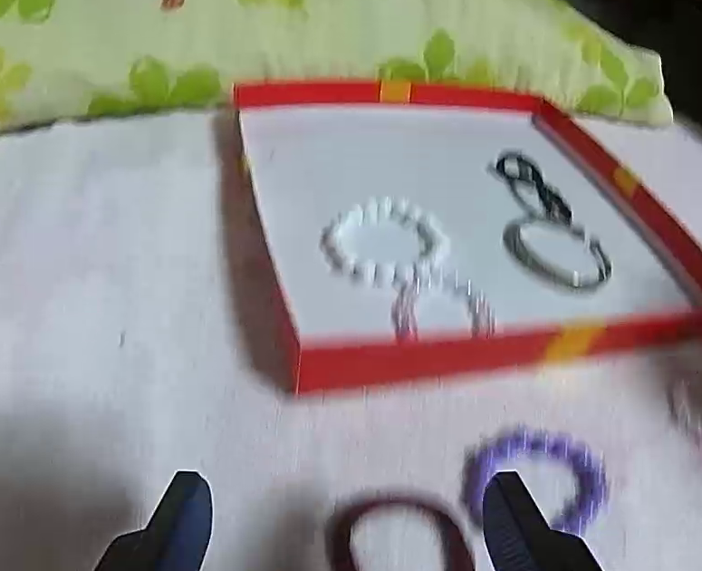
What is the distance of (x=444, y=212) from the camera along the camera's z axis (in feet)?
1.070

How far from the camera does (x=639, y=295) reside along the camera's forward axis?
11.68 inches

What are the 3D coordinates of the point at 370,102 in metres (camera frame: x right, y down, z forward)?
(0.015, -0.144, 0.421)

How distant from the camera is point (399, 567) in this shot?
0.561 feet

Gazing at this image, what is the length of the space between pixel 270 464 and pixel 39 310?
5.48 inches

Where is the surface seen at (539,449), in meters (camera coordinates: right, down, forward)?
(0.077, 0.065, 0.211)

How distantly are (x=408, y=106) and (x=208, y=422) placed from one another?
31.6 centimetres

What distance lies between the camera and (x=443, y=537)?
0.180m

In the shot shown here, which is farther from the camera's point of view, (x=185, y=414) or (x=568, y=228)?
(x=568, y=228)

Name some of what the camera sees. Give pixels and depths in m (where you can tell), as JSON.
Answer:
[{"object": "pink bead bracelet", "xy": [444, 313]}, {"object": "metal bangle", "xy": [562, 258]}, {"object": "green floral pillow", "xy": [208, 18], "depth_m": 0.387}, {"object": "shallow red box", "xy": [507, 353], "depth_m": 0.230}, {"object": "black cord", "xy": [530, 177]}, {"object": "white bead bracelet", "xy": [380, 245]}]

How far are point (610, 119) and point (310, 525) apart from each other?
538mm

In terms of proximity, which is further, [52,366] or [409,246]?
[409,246]

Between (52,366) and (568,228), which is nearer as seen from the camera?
(52,366)

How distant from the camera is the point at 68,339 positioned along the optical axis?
0.228 m

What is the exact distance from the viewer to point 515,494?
10.1 cm

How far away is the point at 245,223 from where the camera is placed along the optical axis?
307 mm

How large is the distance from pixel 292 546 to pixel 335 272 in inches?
5.48

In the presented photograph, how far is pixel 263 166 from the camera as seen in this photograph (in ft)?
1.130
